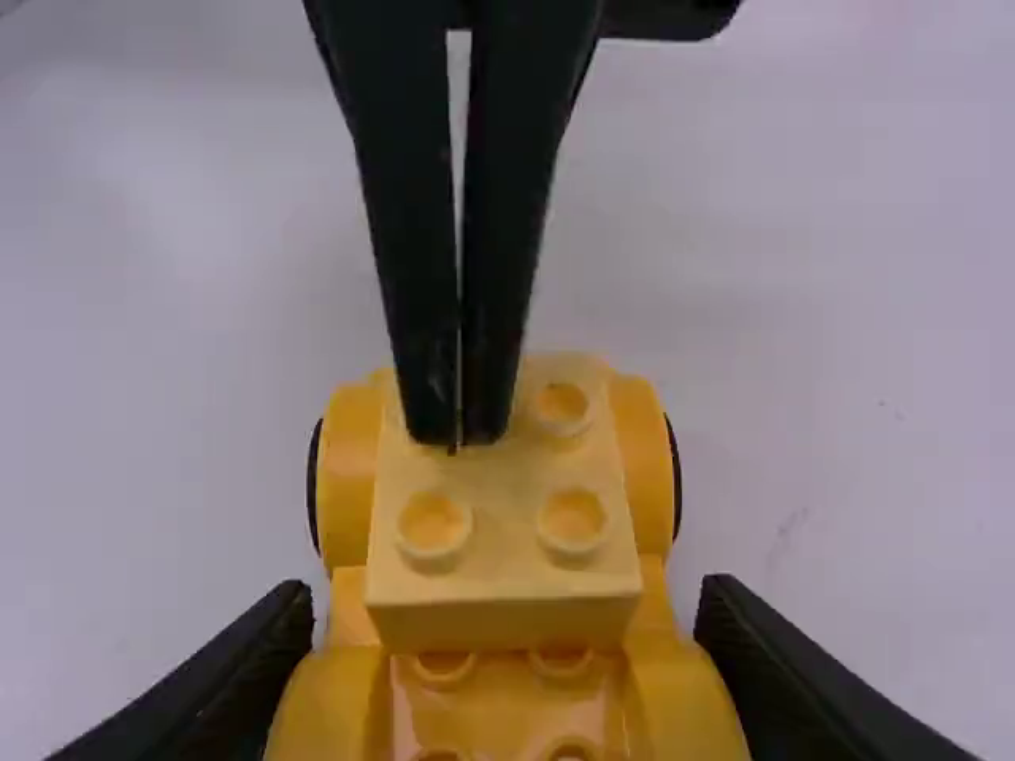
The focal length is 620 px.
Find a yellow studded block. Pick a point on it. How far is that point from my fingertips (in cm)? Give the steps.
Where the fingertips would meet: at (513, 615), depth ≈ 9.5 cm
Yellow studded block: at (501, 550), depth ≈ 7.5 cm
Forward = object depth - fingertip depth = 7.5 - 9.5 = -2.0 cm
Right of the fingertips ≈ -0.2 cm
Down from the fingertips ≈ -1.5 cm
Total distance = √(forward² + right² + down²) = √((-2.0)² + (-0.2)² + (-1.5)²) = 2.5 cm
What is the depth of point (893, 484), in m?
0.129
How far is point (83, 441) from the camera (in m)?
0.137
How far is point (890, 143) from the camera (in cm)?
21.7
